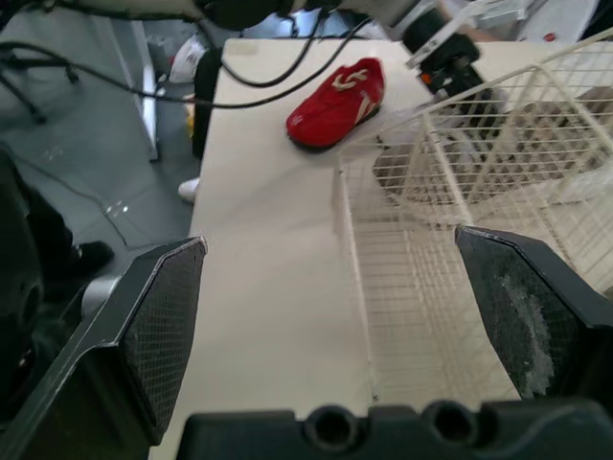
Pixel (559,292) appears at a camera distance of 6.4 cm.
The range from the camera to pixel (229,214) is 40.4 cm.
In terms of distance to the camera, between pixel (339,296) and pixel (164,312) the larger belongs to pixel (339,296).
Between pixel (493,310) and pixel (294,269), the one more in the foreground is pixel (493,310).
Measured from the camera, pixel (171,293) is 7.9 cm away.
